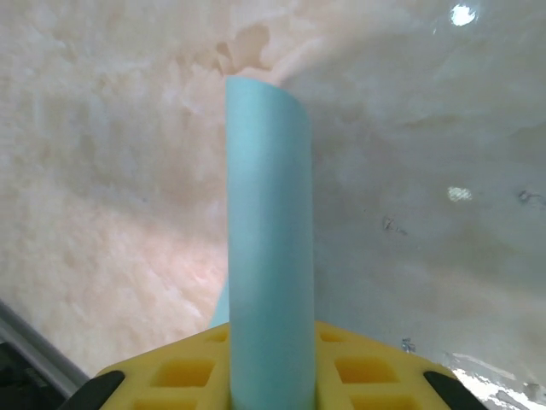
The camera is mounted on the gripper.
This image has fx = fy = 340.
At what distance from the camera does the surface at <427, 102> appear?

Roughly 5.6 in.

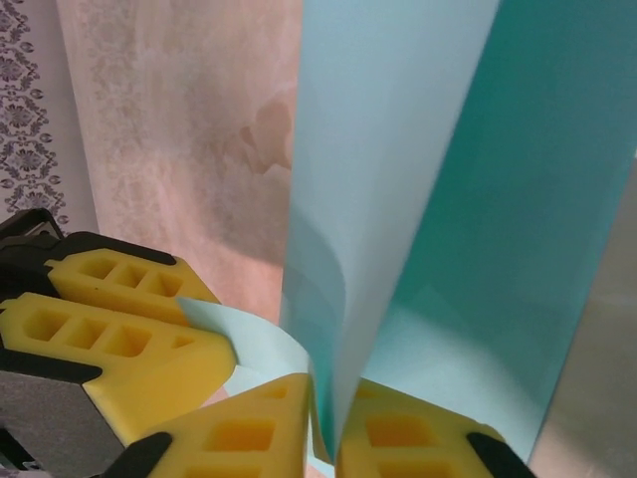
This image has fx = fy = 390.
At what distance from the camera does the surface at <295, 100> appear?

Roughly 5.3 in.

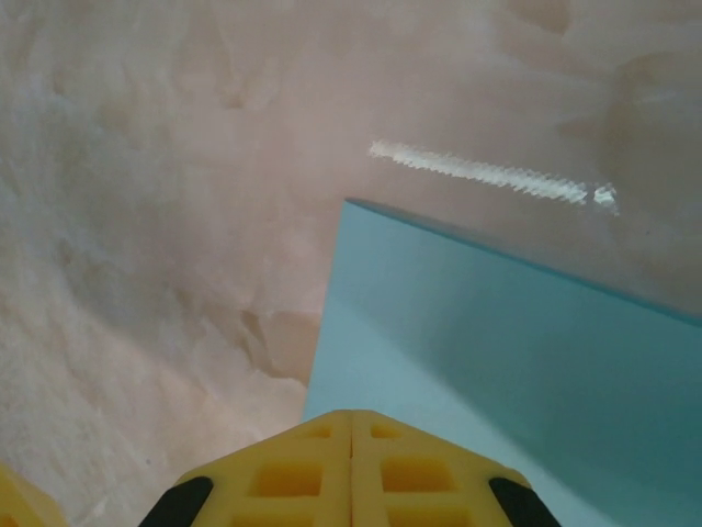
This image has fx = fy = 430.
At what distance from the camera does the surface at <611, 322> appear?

Roughly 3.3 in.

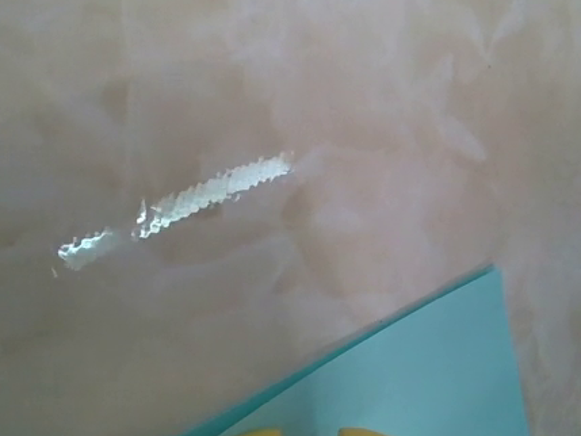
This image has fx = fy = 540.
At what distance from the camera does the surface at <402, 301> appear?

Roughly 4.3 in.

